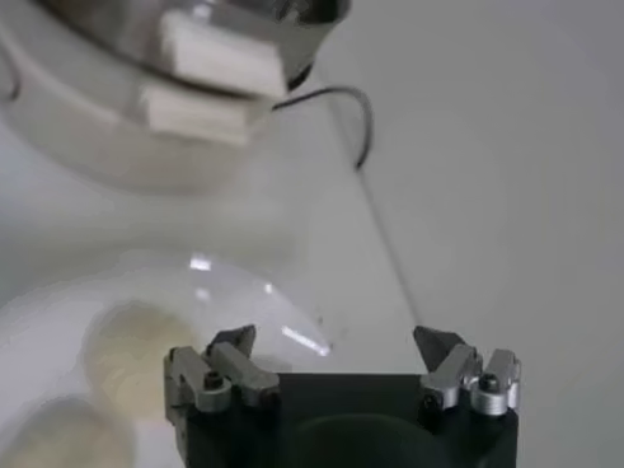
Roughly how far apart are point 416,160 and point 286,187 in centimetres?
21.2

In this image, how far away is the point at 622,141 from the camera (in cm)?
36.1

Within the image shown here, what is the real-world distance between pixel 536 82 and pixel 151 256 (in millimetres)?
423

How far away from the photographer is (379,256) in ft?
1.546

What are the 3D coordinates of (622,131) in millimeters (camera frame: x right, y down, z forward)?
(274, -90, 362)

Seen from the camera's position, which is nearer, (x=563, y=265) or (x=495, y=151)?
(x=563, y=265)

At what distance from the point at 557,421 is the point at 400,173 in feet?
1.065

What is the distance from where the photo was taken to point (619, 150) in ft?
1.189

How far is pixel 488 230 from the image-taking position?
476 millimetres

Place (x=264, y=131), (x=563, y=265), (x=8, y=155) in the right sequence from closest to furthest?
(x=8, y=155) → (x=563, y=265) → (x=264, y=131)

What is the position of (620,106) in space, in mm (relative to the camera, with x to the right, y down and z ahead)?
(275, -114, 364)

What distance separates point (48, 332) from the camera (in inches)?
11.48

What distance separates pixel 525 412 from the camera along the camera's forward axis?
41.6cm

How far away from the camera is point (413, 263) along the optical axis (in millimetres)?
492

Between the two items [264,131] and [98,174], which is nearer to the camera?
[98,174]

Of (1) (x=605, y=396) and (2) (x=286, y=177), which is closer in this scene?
(1) (x=605, y=396)

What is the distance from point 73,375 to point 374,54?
560 mm

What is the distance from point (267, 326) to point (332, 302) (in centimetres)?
7.5

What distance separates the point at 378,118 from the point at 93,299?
1.377 ft

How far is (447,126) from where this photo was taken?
532mm

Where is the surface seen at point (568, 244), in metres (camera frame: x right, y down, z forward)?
(0.247, 0.010, 0.394)

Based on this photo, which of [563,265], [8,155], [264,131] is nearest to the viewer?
[8,155]

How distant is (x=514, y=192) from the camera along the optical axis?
45.1 cm
